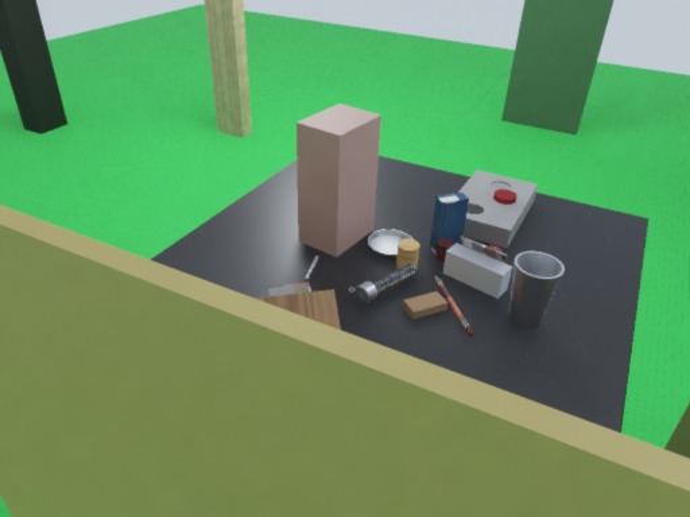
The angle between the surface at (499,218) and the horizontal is 1°.
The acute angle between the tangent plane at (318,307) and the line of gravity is 59°.
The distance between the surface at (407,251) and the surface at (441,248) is 0.07 m.
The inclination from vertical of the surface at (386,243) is 89°.
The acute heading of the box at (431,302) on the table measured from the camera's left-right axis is 24°.
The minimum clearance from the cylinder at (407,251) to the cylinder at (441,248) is 0.04 m.
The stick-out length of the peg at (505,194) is 0.01 m.
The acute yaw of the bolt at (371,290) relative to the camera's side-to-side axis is 41°.
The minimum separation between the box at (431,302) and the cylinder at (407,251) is 0.08 m.
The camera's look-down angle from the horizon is 34°.
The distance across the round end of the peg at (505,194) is 0.04 m.
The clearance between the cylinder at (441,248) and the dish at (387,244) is 0.04 m.
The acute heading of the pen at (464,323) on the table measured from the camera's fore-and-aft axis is 14°.
